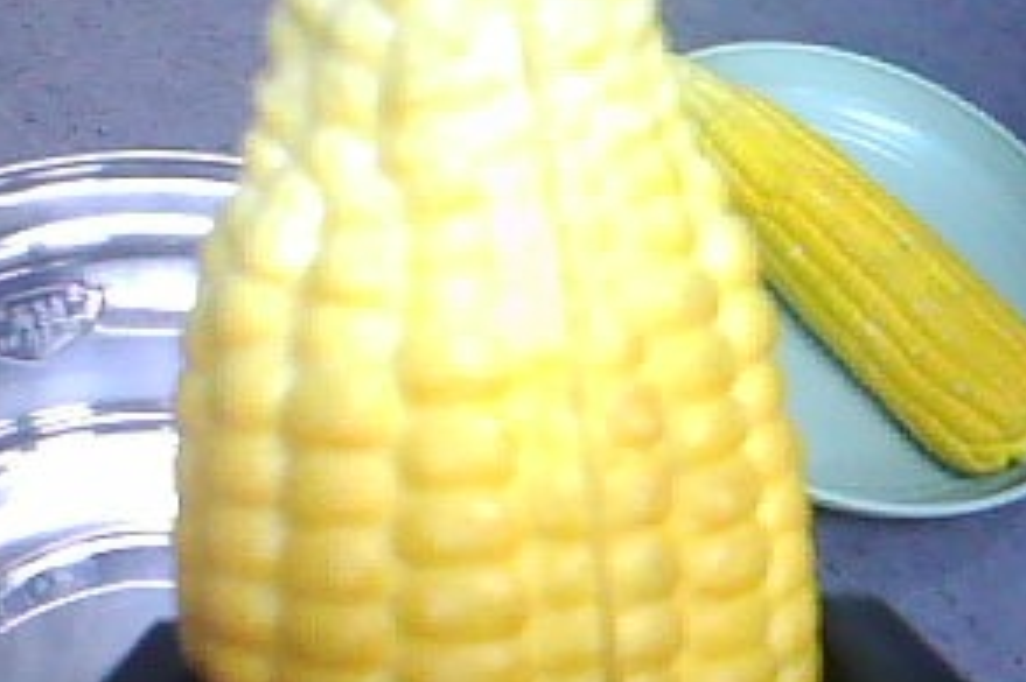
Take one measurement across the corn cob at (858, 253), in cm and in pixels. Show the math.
Physical size ≈ 4.9 cm
Opposite edges: (799, 314), (905, 207)
Apparent size = √((905 - 799)² + (314 - 207)²) = 151 px
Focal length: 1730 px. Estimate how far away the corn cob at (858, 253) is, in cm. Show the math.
Depth = focal length × physical size / apparent size = 1730 × 4.9 / 151 = 56.1 cm
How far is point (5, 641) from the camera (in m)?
0.425
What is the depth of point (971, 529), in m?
0.565
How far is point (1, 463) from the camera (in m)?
0.422
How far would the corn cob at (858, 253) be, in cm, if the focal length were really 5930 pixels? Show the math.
Depth = focal length × physical size / apparent size = 5930 × 4.9 / 151 = 192.4 cm
